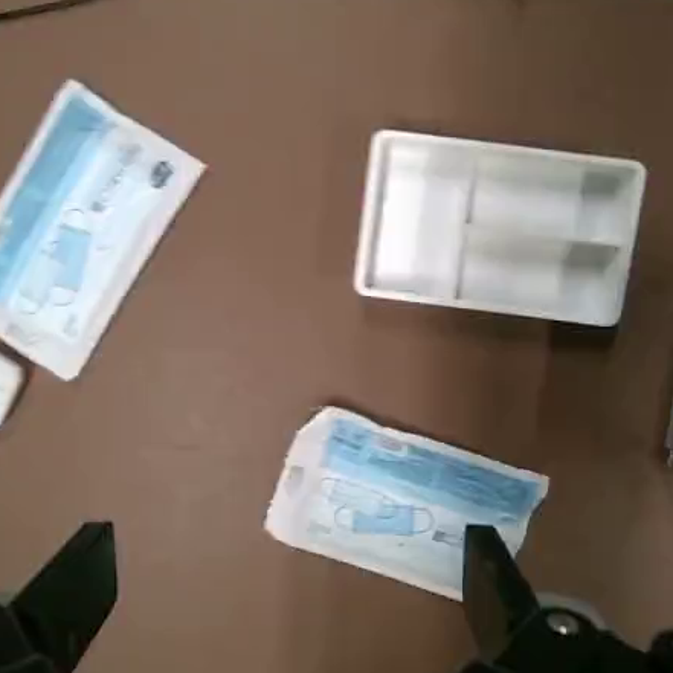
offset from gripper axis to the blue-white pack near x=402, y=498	Right: 0.07 m; down: 0.15 m.
